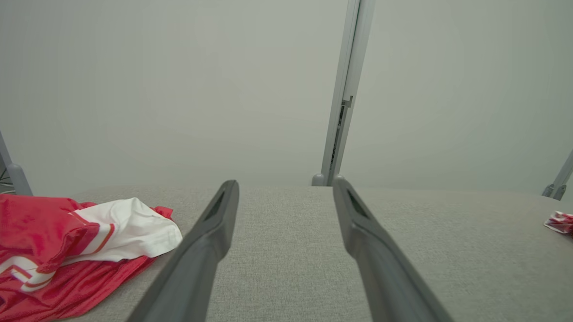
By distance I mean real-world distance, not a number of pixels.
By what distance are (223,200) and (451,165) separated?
97.4 cm

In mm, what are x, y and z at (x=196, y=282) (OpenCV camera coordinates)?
(-24, 33, 63)

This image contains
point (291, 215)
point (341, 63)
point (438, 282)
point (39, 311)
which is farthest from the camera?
point (341, 63)

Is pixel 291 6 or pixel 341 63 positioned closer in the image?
pixel 291 6

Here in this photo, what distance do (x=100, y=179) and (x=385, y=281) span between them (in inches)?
36.11

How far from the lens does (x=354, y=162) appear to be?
0.799 meters

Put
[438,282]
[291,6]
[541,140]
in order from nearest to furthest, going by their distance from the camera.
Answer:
[438,282] → [291,6] → [541,140]

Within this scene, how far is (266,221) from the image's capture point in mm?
334

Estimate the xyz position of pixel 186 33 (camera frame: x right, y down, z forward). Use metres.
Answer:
(-0.254, -0.326, 0.612)

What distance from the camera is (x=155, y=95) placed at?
66.3 cm

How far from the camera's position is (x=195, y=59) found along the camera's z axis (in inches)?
25.11

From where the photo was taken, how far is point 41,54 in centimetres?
59.4

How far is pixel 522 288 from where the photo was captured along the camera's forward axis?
0.249 metres

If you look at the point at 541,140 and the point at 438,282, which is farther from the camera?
the point at 541,140

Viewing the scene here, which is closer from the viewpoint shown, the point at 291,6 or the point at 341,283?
the point at 341,283

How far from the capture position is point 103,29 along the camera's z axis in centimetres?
58.9

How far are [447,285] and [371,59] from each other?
2.001ft

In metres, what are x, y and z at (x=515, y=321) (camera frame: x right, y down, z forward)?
(0.226, 0.159, 0.210)

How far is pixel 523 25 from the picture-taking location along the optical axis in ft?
2.200

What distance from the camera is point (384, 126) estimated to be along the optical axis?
758mm

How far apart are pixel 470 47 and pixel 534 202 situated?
1.549ft

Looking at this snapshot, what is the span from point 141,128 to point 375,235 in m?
0.774

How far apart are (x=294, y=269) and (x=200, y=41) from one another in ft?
2.000
